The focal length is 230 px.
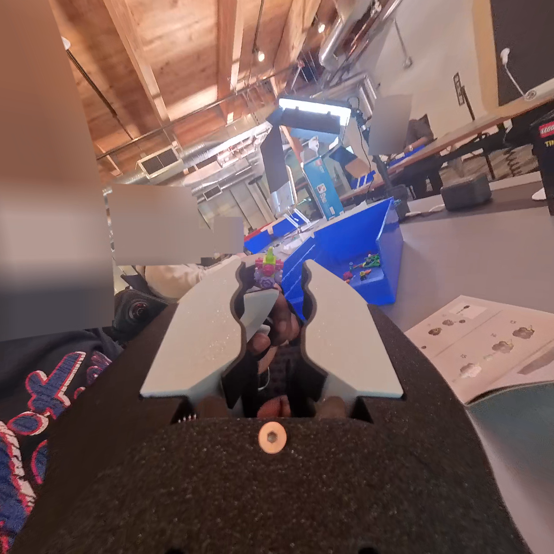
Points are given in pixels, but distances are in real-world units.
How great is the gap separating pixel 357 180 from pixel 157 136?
3.74 m

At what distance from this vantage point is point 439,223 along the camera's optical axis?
20.42 inches

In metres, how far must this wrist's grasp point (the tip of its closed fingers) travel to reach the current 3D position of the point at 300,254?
0.42

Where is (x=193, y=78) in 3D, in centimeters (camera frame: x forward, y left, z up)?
(375.5, 135.0, 321.0)

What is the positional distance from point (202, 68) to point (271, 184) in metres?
3.69

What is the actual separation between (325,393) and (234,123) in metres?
5.53

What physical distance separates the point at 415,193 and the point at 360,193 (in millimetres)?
550

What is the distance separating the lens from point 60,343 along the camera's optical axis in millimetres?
225

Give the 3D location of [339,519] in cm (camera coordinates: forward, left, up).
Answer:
(4.0, -1.1, -4.1)

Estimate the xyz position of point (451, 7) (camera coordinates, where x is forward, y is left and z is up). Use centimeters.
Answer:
(340.3, -255.4, 394.3)

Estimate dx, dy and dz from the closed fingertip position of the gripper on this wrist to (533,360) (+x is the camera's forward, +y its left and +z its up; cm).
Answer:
(3.8, -20.3, -7.4)

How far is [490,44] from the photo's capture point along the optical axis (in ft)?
1.27

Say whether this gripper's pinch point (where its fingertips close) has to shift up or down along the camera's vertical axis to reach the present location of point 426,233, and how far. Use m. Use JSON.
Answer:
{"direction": "up", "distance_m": 0.089}

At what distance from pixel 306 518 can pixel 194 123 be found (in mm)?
5714

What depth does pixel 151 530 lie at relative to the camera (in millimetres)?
38

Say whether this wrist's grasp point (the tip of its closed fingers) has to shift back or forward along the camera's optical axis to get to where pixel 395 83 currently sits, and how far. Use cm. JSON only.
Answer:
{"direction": "forward", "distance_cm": 448.8}

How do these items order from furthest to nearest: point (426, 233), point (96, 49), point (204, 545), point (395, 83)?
point (395, 83)
point (96, 49)
point (426, 233)
point (204, 545)

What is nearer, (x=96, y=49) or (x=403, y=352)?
(x=403, y=352)

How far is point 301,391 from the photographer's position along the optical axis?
243 millimetres

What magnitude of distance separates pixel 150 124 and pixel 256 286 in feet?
17.42

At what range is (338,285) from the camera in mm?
106

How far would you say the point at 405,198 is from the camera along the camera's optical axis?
0.68 m

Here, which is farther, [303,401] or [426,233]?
[426,233]

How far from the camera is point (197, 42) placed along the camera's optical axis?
3180mm

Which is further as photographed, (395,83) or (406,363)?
(395,83)

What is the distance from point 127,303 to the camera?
208 millimetres

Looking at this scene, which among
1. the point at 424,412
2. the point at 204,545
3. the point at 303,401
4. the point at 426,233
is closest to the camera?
the point at 204,545
